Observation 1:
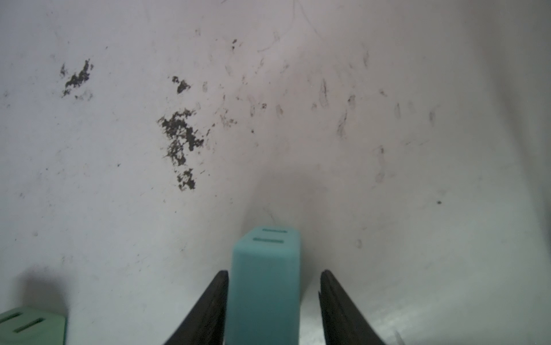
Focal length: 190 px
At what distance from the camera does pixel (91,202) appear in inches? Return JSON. {"value_in": 5.0}
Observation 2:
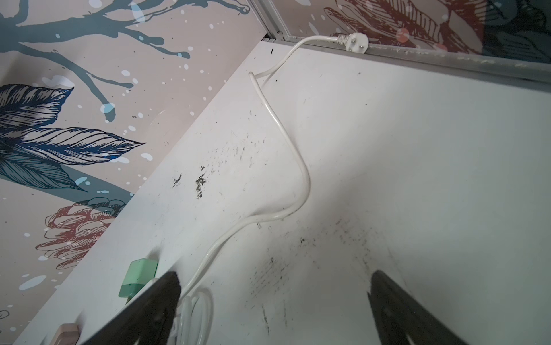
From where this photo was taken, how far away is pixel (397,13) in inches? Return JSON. {"value_in": 9.0}
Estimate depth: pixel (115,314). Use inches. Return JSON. {"value_in": 12.3}
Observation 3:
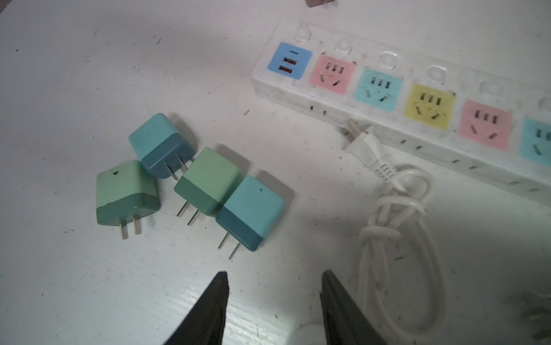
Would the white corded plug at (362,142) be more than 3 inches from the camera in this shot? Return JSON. {"value": true}
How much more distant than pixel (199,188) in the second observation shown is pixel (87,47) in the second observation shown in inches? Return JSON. {"value_in": 2.0}
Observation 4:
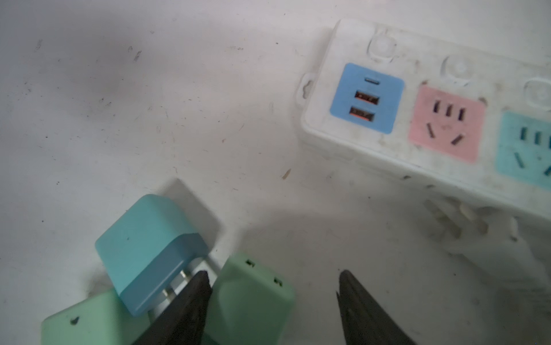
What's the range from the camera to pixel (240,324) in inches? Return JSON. {"value_in": 3.6}
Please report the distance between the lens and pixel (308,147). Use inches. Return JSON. {"value_in": 5.3}
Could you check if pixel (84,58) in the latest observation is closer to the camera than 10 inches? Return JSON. {"value": true}
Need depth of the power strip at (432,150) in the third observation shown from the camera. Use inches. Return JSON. {"value_in": 6.4}
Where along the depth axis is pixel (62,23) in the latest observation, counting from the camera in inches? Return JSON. {"value_in": 7.0}
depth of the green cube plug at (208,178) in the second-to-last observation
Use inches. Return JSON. {"value_in": 6.4}
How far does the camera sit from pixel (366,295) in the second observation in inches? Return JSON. {"value_in": 5.3}
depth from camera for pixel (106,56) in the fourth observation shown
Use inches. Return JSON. {"value_in": 6.5}
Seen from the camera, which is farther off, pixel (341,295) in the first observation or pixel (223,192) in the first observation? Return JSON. {"value": "pixel (223,192) in the first observation"}
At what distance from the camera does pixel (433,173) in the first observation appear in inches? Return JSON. {"value_in": 3.8}
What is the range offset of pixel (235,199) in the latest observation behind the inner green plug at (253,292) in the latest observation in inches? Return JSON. {"value_in": 1.4}
